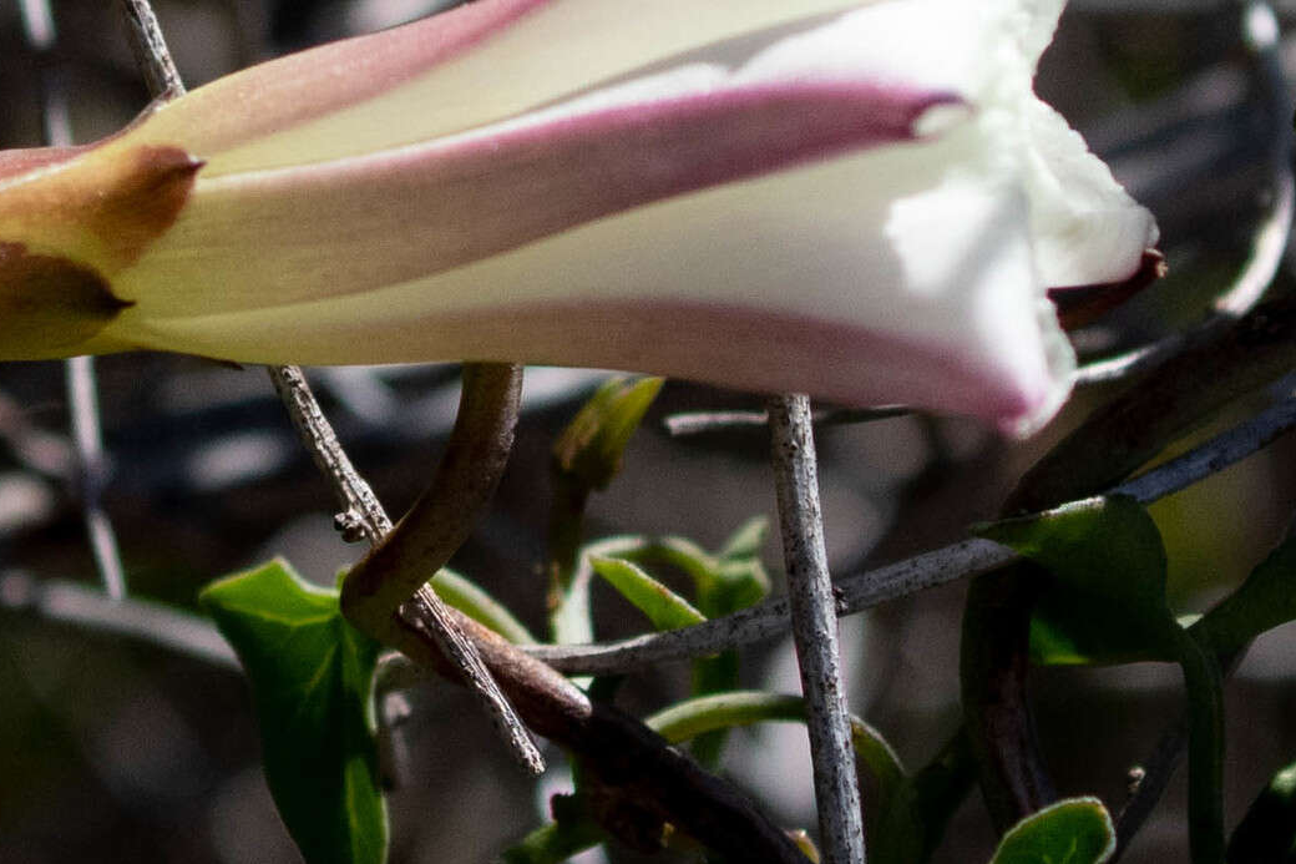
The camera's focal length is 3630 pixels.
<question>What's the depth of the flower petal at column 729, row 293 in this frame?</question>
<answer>11.1 cm</answer>
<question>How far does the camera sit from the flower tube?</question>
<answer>11.1 cm</answer>
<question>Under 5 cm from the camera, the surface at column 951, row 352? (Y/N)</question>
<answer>N</answer>
